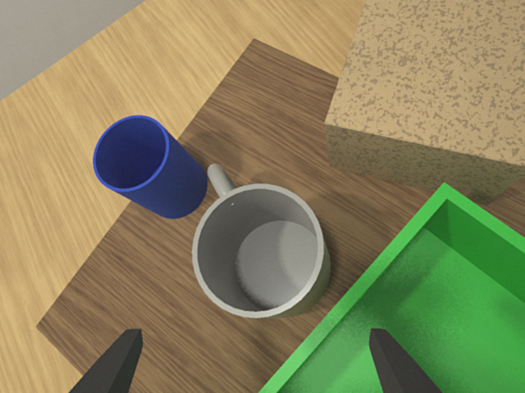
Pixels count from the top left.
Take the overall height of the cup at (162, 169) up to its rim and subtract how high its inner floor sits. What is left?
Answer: Around 7 cm
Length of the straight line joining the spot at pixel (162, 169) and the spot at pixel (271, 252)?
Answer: Around 10 cm
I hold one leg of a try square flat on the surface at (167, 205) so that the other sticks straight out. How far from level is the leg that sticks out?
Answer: Around 0°
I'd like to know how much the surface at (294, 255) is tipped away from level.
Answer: Around 0°
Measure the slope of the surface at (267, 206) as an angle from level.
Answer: Around 90°
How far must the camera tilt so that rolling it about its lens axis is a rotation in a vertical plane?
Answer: Around 69°
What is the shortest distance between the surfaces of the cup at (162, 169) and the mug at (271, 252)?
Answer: Around 2 cm
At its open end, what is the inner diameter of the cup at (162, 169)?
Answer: Around 5 cm
